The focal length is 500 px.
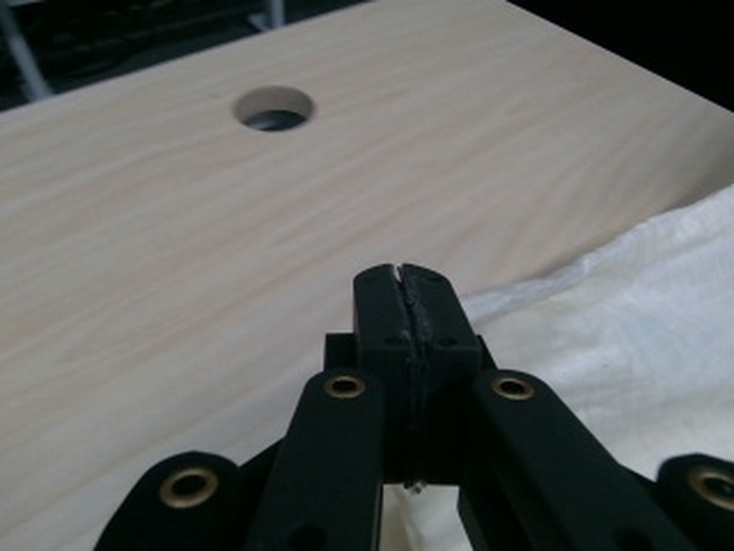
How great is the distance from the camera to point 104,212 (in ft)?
0.787

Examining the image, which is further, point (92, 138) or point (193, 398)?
point (92, 138)

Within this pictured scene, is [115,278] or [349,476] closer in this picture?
[349,476]

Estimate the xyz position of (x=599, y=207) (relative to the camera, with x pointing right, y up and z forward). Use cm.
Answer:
(12.5, 3.6, 27.1)

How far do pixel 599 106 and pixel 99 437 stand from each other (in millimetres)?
342

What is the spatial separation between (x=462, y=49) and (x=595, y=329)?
0.253 m

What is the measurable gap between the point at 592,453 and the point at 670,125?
33.8 cm

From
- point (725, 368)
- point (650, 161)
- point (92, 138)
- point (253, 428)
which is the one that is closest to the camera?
point (253, 428)

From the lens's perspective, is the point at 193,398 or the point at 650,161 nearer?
the point at 193,398

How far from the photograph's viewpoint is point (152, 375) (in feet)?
0.621

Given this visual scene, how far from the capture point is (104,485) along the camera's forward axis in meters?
0.164

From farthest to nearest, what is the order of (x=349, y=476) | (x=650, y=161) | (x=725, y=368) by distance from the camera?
(x=650, y=161)
(x=725, y=368)
(x=349, y=476)

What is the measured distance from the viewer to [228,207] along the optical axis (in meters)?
0.249

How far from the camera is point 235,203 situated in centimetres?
25.0

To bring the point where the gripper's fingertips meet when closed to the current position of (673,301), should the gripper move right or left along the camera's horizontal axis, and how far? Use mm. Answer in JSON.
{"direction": "right", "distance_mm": 126}

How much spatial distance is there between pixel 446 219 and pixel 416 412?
0.184 meters

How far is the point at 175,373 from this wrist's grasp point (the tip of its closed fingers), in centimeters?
11.6

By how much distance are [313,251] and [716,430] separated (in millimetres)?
179

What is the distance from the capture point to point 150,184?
0.254 meters

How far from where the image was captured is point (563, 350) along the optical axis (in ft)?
0.630

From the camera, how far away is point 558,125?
0.316 meters

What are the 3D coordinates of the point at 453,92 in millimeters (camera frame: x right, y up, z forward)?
(57, 120, 330)

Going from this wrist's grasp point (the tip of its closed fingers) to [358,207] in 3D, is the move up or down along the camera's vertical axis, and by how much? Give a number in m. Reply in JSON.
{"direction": "up", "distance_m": 0.042}

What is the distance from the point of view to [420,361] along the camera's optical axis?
82 millimetres

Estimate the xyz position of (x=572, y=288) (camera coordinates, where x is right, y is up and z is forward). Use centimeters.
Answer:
(8.3, -0.5, 20.5)

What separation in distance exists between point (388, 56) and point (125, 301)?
252mm

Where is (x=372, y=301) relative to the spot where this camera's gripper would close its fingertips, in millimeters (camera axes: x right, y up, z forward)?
(-5, 2, -15)
